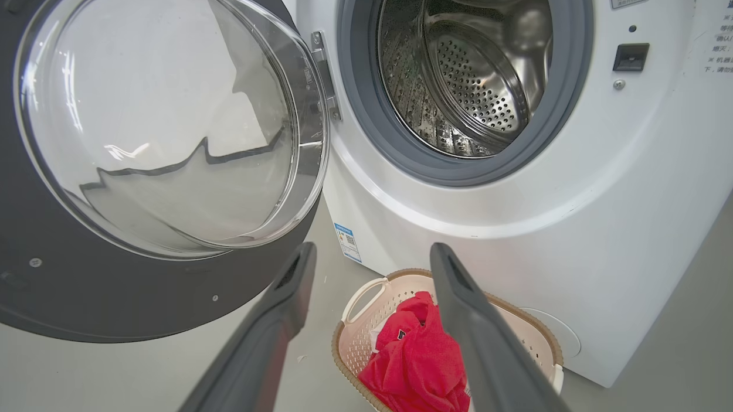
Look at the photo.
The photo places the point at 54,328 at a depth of 20.7 centimeters.
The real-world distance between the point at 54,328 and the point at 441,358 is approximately 39.2 centimeters.
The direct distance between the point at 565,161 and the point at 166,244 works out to 42.7 centimeters.
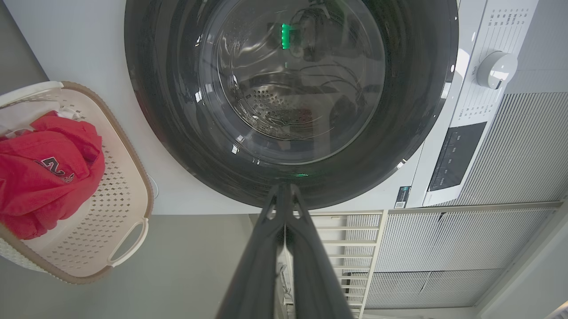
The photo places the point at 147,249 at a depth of 63.3 centimeters.
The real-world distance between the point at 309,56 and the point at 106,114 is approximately 37.3 centimeters.
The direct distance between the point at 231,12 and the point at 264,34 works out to 5.8 centimeters.
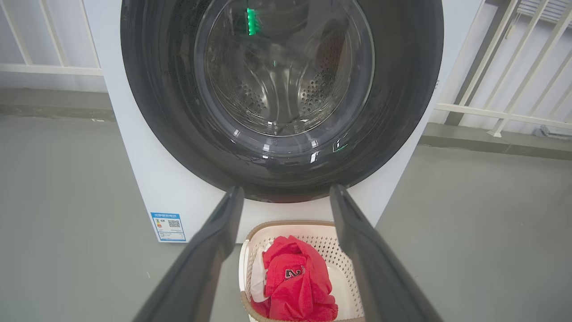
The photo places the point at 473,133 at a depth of 135.7 centimeters.
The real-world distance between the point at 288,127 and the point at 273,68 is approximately 11.7 centimeters.
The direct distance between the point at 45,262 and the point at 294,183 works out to 64.9 centimeters.
